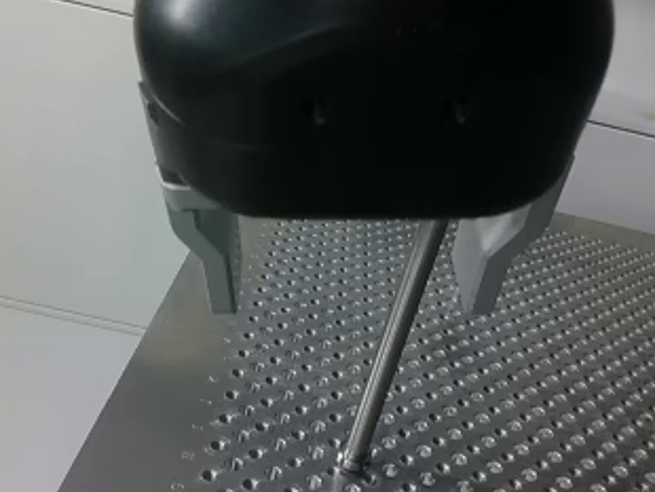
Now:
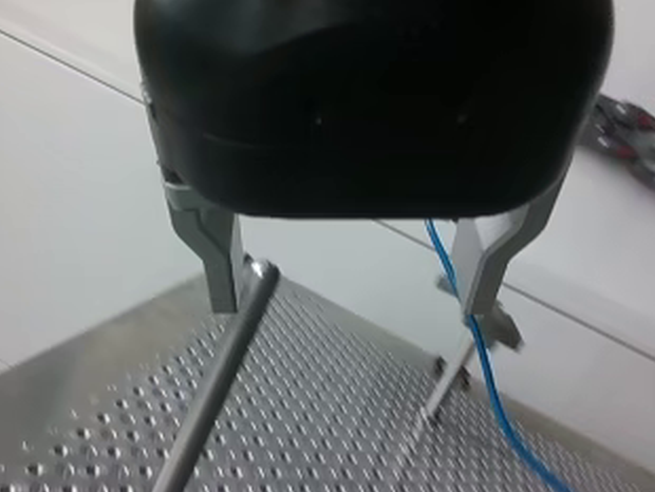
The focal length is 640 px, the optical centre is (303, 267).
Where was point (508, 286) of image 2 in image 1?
hidden
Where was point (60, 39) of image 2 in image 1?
out of view
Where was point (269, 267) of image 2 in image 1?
hidden
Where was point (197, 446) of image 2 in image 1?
[402, 344]
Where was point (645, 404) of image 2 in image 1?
[620, 172]
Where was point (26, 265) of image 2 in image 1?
out of view
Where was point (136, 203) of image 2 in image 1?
[90, 109]
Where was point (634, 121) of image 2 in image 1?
out of view
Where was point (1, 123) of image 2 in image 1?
out of view
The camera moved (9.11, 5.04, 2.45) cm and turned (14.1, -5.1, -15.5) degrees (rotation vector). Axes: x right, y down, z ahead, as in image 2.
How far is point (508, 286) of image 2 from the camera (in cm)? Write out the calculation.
Match in image 1: hidden, so can't triangulate
Depth ≈ 111.2 cm
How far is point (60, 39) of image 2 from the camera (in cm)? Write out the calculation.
Match in image 1: out of view, so can't triangulate
Depth ≈ 135.6 cm
